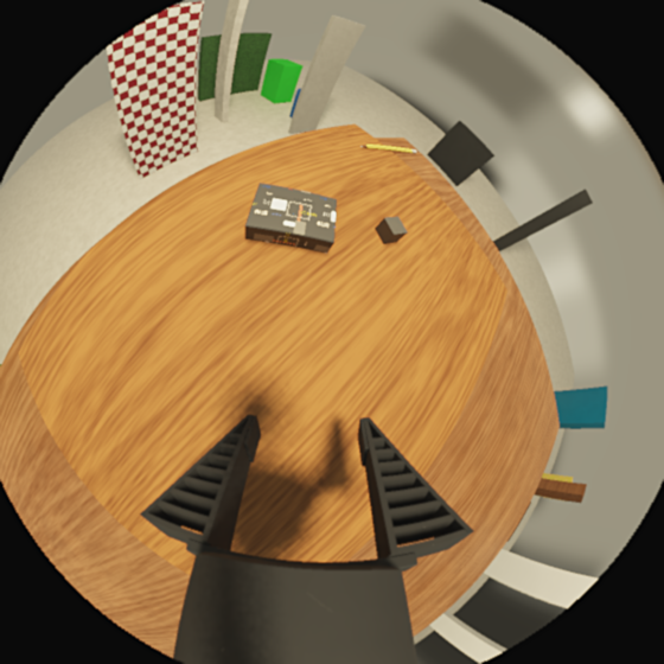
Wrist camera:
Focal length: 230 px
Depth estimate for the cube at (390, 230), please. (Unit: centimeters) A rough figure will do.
21 cm

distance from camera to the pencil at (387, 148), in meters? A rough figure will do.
0.28 m

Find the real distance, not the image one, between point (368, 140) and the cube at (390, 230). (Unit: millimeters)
221 mm

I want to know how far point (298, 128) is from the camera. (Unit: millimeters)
1359 mm

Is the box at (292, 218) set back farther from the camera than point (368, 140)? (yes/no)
No

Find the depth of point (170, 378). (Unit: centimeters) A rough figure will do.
14 cm

